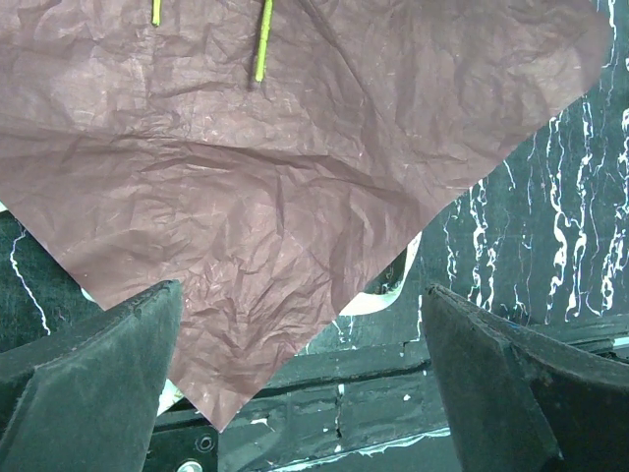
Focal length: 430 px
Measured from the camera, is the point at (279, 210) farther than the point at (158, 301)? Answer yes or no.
yes
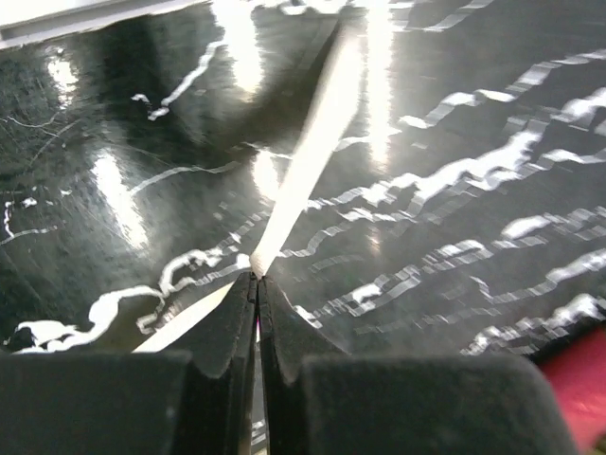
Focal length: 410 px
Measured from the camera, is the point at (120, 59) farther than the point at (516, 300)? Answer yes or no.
no
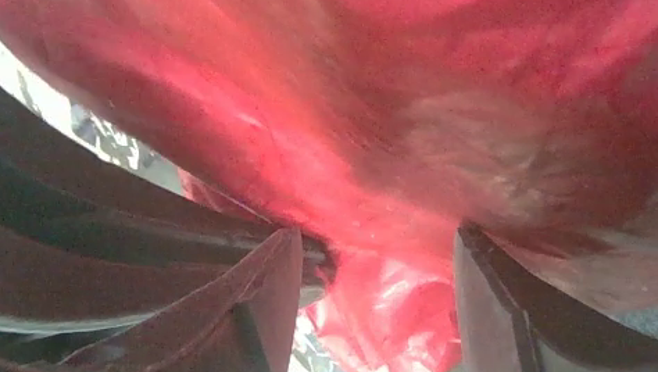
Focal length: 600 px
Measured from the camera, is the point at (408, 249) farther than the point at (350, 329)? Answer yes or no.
no
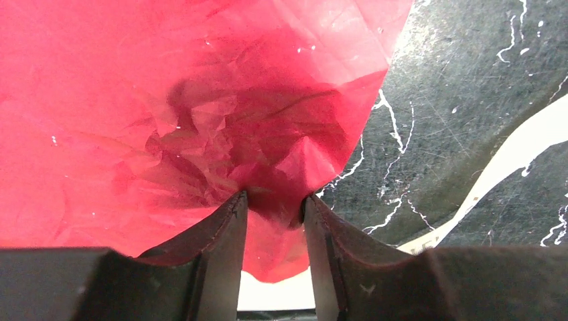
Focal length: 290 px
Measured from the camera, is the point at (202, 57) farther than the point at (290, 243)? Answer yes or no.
no
